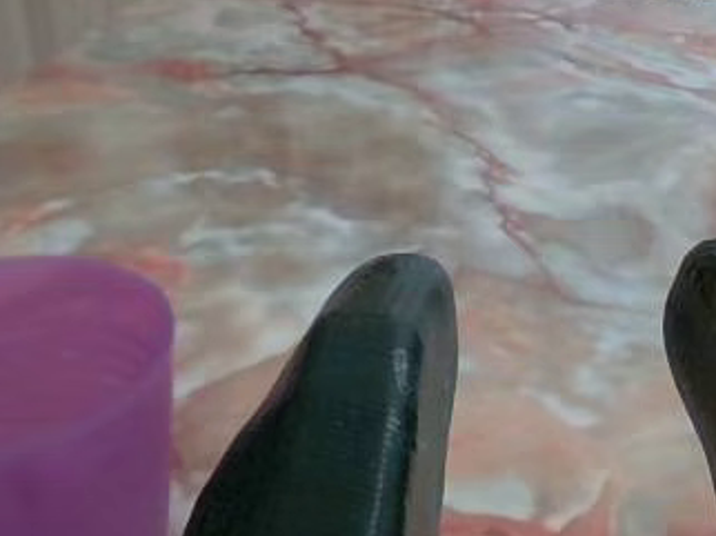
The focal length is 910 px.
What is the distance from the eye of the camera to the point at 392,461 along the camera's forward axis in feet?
0.213

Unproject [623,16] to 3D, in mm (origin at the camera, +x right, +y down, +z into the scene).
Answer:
(248, -236, 812)

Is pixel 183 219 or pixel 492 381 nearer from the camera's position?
pixel 492 381

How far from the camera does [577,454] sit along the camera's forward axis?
291 mm

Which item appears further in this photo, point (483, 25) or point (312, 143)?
point (483, 25)

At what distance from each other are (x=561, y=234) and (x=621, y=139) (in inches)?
5.63

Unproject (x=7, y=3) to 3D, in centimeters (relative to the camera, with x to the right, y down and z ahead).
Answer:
(-42.0, -32.3, 115.4)

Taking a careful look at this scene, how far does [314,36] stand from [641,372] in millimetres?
478

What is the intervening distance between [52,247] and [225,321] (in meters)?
0.102

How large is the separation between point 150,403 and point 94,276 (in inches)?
1.68

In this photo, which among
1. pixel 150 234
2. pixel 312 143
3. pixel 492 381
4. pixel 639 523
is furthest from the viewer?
pixel 312 143

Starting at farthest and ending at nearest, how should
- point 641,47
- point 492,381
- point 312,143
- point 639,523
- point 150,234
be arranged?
point 641,47 → point 312,143 → point 150,234 → point 492,381 → point 639,523

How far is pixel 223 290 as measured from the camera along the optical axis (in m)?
0.385

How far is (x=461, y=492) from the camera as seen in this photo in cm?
27.9

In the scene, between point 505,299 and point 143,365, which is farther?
point 505,299

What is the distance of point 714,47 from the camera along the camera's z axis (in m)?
0.730

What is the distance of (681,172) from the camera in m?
0.494

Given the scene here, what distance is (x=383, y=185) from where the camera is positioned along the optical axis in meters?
0.477

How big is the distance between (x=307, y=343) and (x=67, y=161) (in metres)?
0.451

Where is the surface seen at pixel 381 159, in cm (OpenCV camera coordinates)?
(1.4, -6.1, 50.7)

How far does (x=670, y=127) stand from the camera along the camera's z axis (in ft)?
1.825

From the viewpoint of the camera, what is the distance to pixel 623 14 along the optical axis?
0.820m

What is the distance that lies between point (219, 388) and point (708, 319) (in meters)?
0.253
